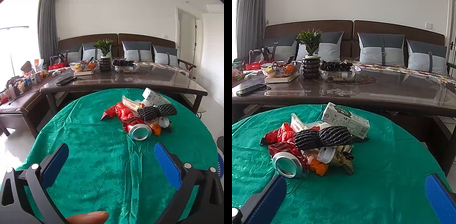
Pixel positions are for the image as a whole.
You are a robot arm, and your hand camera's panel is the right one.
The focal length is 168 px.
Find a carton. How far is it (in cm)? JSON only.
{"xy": [346, 120], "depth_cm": 41.4}
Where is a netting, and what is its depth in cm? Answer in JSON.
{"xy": [323, 137], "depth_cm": 31.7}
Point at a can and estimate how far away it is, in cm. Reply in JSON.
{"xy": [287, 163], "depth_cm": 30.3}
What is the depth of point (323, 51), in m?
1.850
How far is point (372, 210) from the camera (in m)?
0.268
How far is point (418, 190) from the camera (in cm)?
31.0
